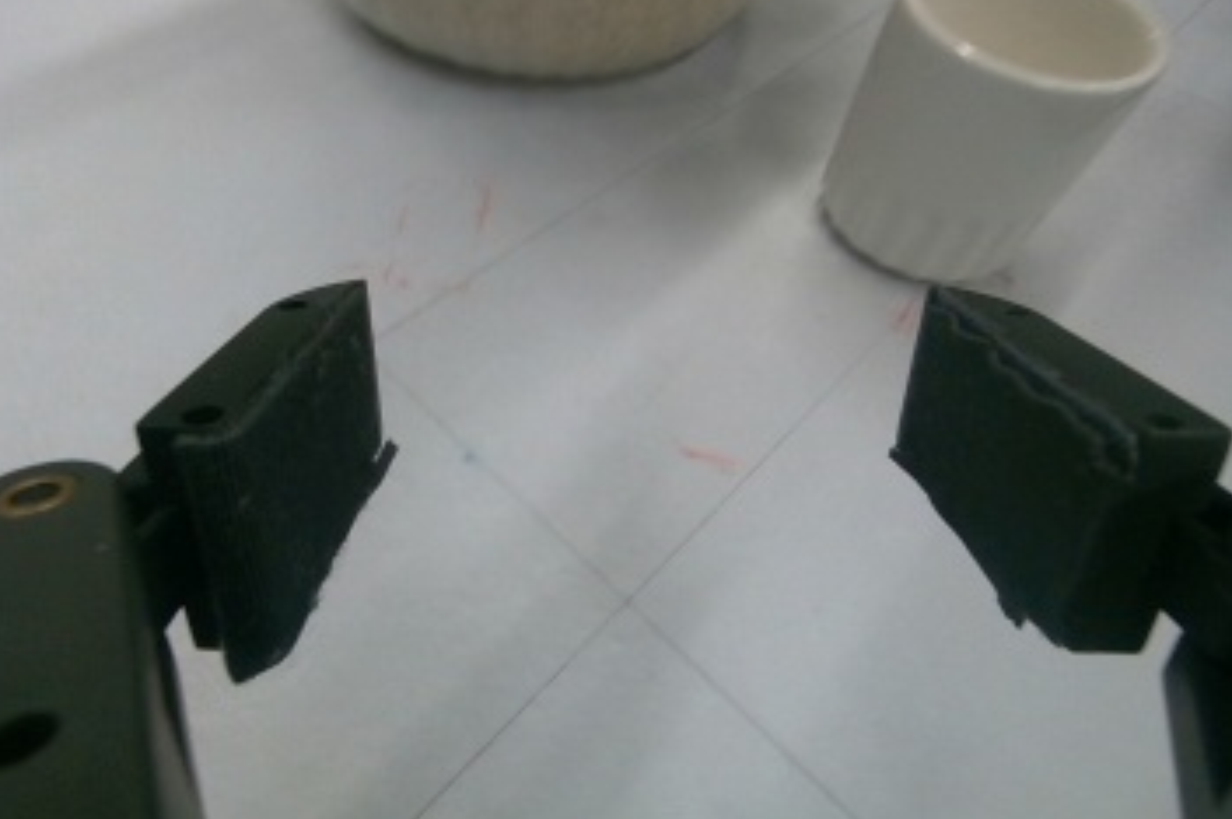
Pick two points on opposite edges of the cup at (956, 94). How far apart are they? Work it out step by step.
True size ~ 6.2 cm
Endpoints: (878, 32), (1069, 185)
Size in pixels = sqrt((1069 - 878)**2 + (185 - 32)**2) = 245 px
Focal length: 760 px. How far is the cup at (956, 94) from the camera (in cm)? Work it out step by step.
Depth = focal length * true size / size in pixels = 760 * 6.2 / 245 = 19.2 cm
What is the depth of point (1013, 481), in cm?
8.8
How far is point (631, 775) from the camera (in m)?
0.145
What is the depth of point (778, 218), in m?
0.237
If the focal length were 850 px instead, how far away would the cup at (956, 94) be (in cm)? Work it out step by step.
Depth = focal length * true size / size in pixels = 850 * 6.2 / 245 = 21.5 cm
